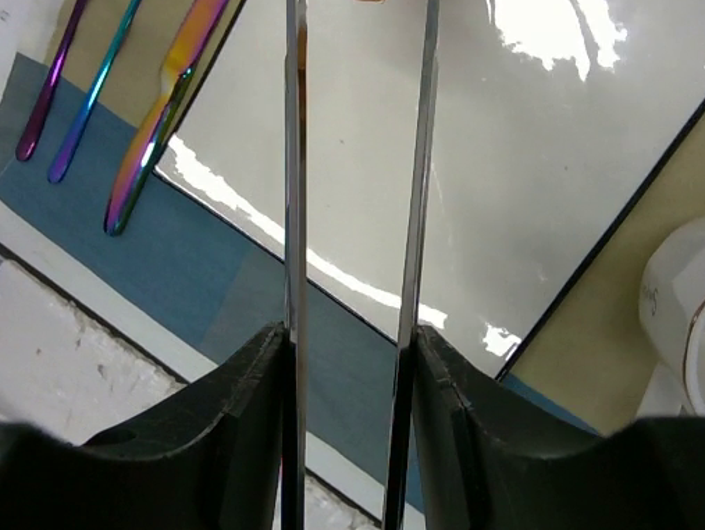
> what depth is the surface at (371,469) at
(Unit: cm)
31.2
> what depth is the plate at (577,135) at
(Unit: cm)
24.5
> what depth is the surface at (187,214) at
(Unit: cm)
32.1
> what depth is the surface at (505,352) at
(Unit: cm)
27.0
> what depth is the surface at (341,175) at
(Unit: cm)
28.1
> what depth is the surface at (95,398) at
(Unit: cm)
36.6
